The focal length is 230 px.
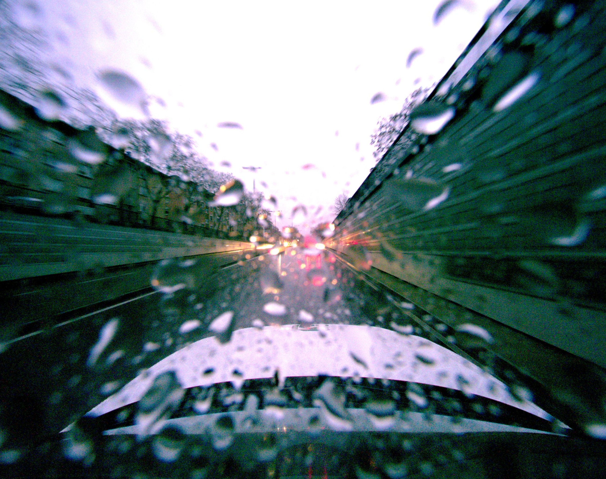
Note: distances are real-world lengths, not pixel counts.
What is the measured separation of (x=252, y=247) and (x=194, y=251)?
90.7 feet

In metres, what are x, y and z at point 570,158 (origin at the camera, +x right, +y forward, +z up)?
(2.83, 2.44, 0.85)

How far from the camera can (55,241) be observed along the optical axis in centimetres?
1245

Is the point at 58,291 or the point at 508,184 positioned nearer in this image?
the point at 508,184

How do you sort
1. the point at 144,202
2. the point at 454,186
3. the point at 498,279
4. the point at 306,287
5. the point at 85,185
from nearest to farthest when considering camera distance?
the point at 498,279 → the point at 454,186 → the point at 306,287 → the point at 85,185 → the point at 144,202

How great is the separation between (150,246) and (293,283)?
17904mm

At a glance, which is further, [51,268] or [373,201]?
[51,268]

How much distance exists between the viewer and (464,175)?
4096mm

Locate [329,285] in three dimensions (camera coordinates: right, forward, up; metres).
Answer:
(0.75, 7.60, -1.58)

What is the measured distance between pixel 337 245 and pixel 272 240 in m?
15.8

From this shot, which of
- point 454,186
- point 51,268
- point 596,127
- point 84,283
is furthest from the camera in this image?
point 84,283

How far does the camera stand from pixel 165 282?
7.56 m

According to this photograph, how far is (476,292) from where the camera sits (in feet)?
12.7

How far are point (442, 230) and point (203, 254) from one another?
29.9 metres

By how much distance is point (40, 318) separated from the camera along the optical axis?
13.5 feet

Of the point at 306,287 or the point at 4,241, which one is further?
the point at 4,241

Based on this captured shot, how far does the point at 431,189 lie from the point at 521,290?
2.79m

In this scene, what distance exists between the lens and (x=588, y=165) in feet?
7.51

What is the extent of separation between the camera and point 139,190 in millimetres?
37538

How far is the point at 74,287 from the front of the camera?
13315mm

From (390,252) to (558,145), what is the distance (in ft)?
19.6

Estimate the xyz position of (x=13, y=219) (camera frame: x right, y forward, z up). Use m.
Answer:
(-13.91, 10.73, 0.89)

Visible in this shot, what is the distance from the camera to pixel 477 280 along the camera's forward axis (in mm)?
3917
